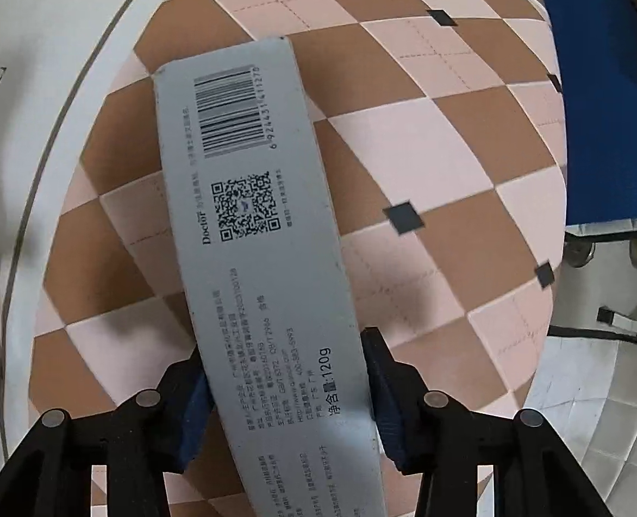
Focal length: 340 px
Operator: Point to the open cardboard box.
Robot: Can't see any open cardboard box
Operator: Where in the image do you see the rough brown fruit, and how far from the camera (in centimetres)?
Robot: Rough brown fruit not visible
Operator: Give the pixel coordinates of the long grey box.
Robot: [261, 271]
